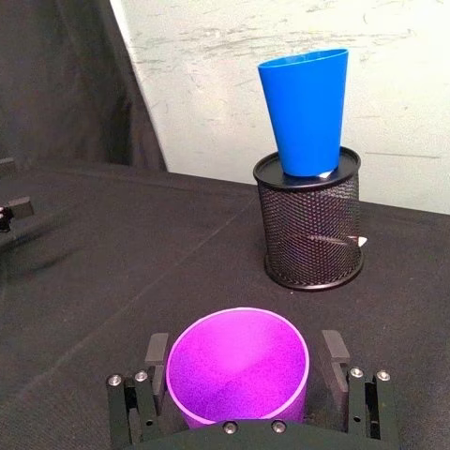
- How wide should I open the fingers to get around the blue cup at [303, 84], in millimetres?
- 50 millimetres
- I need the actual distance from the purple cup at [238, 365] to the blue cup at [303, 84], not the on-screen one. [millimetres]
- 178 millimetres
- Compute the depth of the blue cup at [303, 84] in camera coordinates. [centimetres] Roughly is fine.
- 24 centimetres
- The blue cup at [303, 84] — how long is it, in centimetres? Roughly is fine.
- 9 centimetres
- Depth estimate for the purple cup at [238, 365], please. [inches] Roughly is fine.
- 8 inches
